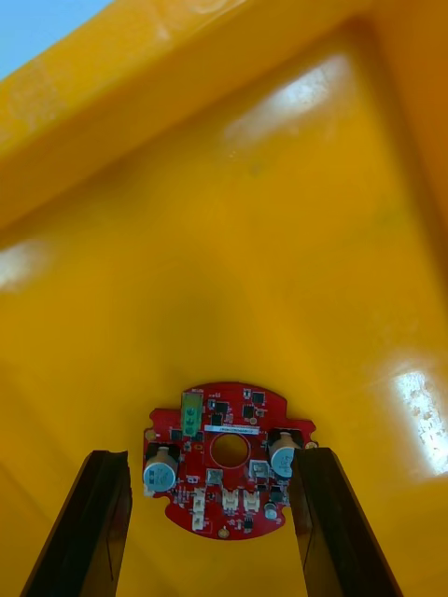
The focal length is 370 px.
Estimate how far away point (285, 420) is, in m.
0.189
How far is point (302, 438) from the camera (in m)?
0.188
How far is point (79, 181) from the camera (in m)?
0.162
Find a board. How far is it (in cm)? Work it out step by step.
Location: (225, 459)
Endpoints: (191, 531), (252, 385)
Span in pixels = √((252 - 191)² + (531 - 385)²) = 158 px
Physical span ≈ 8.4 cm
Distance from the camera = focal length × physical span / span in pixels = 370 × 8.4 / 158 = 19.7 cm
